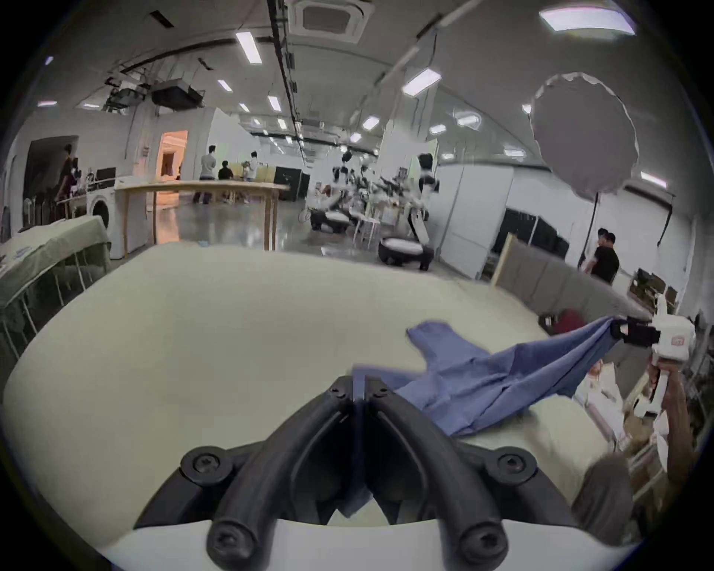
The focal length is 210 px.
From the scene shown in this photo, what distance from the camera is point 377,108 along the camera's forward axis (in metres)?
5.58

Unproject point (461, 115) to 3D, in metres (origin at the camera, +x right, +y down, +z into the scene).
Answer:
(3.801, -6.239, 5.421)

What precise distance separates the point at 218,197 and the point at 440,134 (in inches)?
333.83

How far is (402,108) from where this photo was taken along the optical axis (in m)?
4.47

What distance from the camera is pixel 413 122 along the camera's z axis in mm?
4678

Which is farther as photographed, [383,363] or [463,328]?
[463,328]

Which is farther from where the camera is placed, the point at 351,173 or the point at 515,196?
the point at 515,196

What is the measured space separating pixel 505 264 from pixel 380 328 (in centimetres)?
113.1

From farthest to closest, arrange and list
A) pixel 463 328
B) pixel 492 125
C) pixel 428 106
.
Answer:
pixel 492 125 > pixel 428 106 > pixel 463 328

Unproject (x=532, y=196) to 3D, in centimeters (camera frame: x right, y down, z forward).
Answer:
(566.4, -291.7, 487.4)

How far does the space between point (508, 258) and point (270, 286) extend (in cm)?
137.1

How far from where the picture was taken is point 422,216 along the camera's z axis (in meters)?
2.53

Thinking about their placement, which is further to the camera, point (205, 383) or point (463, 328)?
point (463, 328)

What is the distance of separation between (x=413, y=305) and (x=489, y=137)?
957.4 centimetres

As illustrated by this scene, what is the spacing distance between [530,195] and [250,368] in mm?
8064

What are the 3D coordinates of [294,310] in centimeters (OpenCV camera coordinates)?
(-16.4, 6.5, 53.6)

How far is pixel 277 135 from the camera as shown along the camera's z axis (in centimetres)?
613.6

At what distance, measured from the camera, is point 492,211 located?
2.42 m

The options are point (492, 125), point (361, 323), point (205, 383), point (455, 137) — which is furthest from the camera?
point (455, 137)

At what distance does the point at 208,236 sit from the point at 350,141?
6983 mm

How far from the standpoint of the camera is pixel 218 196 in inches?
199.34

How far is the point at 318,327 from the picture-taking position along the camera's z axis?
19.57 inches

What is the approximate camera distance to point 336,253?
9.037 ft
